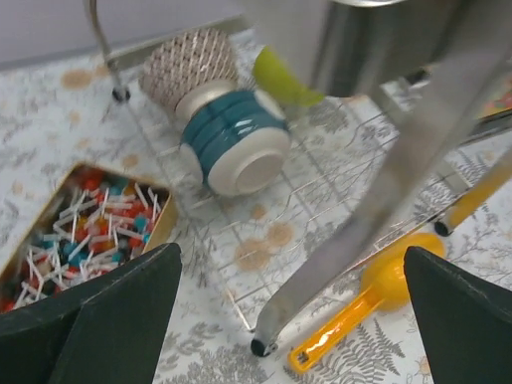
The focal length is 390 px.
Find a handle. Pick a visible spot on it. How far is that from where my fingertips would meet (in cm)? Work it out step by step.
Where the fingertips would meet: at (291, 253), depth ≈ 14.9 cm
Handle: at (326, 337), depth ≈ 39.0 cm
Ahead = object depth - fingertip depth = 39.0 - 14.9 = 24.1 cm
Right of the fingertips ≈ 3.3 cm
Down from the fingertips ≈ 11.3 cm
Distance = sqrt(ahead^2 + right^2 + down^2) = sqrt(24.1^2 + 3.3^2 + 11.3^2) = 26.8 cm
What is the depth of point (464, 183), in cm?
51.2
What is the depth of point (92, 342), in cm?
8.7
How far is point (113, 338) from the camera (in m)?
0.096
